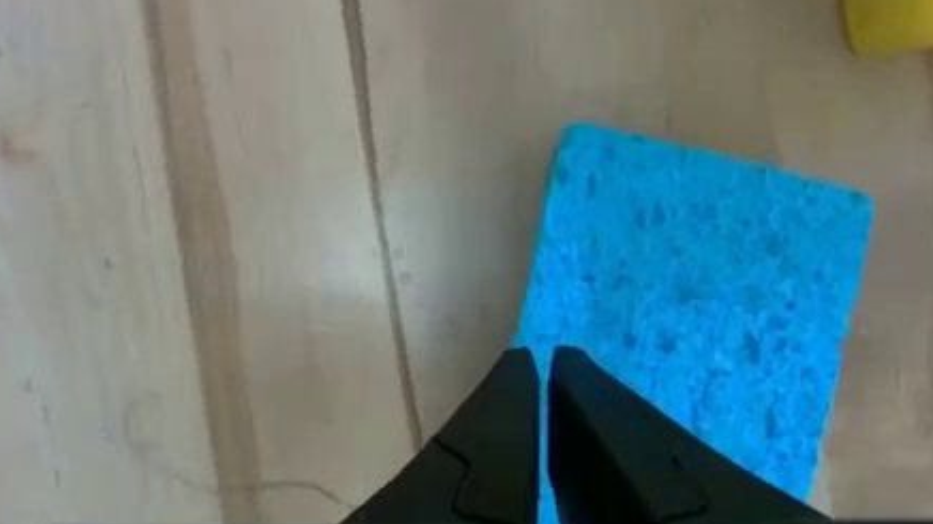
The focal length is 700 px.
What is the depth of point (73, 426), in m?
0.154
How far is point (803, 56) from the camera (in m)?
0.150
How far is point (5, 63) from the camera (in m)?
0.153
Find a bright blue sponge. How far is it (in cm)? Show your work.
Position in the image: (698, 255)
Edge pixels: (534, 271), (839, 345)
Span in pixels = √((839 − 534)² + (345 − 271)²) = 314 px
Real span ≈ 6.1 cm
Distance from the camera = focal length × real span / span in pixels = 700 × 6.1 / 314 = 13.6 cm
